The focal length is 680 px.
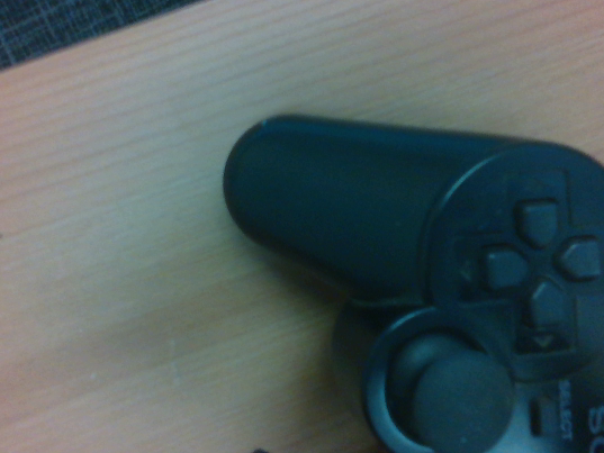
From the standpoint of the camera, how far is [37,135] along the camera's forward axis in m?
0.174

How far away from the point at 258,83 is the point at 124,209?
0.048 metres

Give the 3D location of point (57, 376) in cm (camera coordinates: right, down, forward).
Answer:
(-6.3, 3.9, 18.0)

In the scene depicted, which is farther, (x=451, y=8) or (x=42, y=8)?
(x=42, y=8)

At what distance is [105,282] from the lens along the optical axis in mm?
179

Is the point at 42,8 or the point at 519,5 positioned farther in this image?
the point at 42,8

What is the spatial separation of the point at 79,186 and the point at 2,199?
0.019 metres

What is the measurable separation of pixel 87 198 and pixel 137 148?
0.060 feet

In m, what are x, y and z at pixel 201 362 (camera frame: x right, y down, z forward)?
(-0.026, 0.036, 0.182)

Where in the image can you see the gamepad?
(436, 281)

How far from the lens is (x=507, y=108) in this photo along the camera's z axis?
17.9 cm

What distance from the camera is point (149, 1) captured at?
62.6cm

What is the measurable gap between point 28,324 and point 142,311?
0.029 metres

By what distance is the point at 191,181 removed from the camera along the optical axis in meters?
0.177

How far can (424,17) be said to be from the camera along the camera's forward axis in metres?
0.175

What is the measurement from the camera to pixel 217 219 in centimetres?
17.9

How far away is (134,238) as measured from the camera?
0.585 feet
